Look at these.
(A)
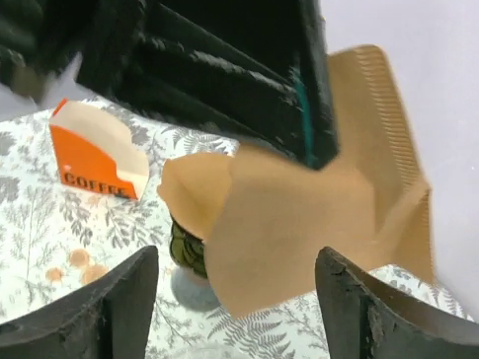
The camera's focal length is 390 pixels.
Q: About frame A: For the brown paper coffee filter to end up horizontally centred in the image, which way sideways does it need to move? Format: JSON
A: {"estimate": "left"}
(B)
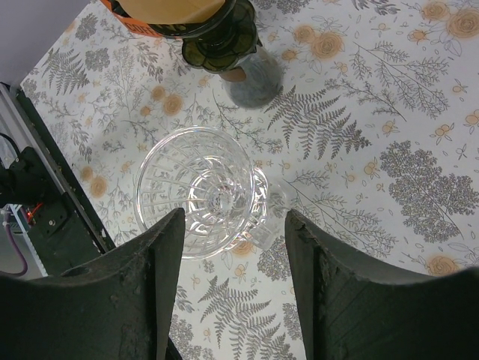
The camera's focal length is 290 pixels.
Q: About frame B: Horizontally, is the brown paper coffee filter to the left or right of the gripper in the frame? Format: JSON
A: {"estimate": "left"}
